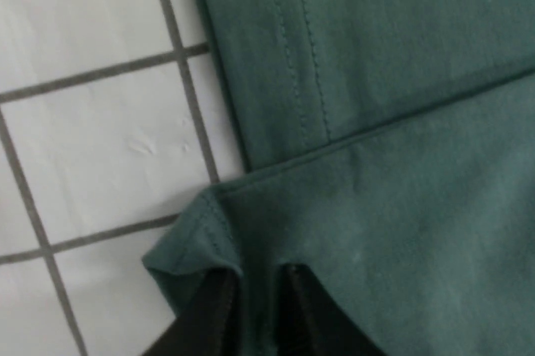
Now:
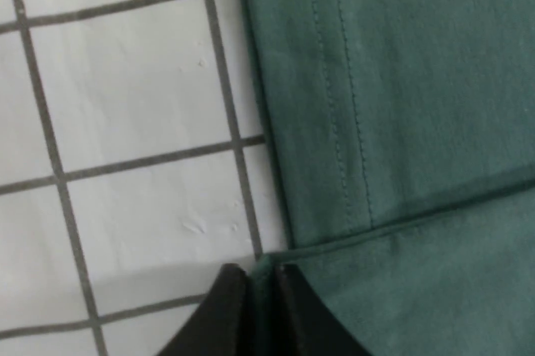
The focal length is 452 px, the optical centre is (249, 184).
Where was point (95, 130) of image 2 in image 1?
[23, 45]
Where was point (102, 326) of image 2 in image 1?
[54, 255]
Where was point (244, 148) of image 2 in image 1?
[188, 59]
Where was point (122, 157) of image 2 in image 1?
[56, 75]
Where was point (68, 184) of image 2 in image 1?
[1, 106]
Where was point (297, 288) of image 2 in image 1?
on the gripper
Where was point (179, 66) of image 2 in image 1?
out of view
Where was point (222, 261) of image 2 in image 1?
[174, 182]
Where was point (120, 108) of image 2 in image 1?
[48, 18]
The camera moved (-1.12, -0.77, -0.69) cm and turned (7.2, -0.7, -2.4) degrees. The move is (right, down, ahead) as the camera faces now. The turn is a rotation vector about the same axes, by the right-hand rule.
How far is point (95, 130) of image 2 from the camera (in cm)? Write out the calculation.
Same point in image 1: (23, 45)
Lens distortion: small
Corrected for the turn = (23, 45) rotated by (-7.2, 0.7, 2.4) degrees = (41, 97)
Shift in x = 41 − 95 = -54 px
Pixels from centre = 41 − 249 = -208 px
Depth = (focal length × move right − pixels from centre × move ahead) / shift = (452 × (-1.12) − (-208) × (-0.69)) / (-54) = (-506.24 − 143.52) / (-54) = -649.76 / (-54) = 12.0 cm
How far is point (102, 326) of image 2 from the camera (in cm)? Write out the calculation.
Same point in image 1: (54, 255)
Lens distortion: small
Corrected for the turn = (54, 255) rotated by (-7.2, 0.7, 2.4) degrees = (51, 306)
Shift in x = 51 − 102 = -51 px
Pixels from centre = 51 − 249 = -198 px
Depth = (focal length × move right − pixels from centre × move ahead) / shift = (452 × (-1.12) − (-198) × (-0.69)) / (-51) = (-506.24 − 136.62) / (-51) = -642.86 / (-51) = 12.6 cm
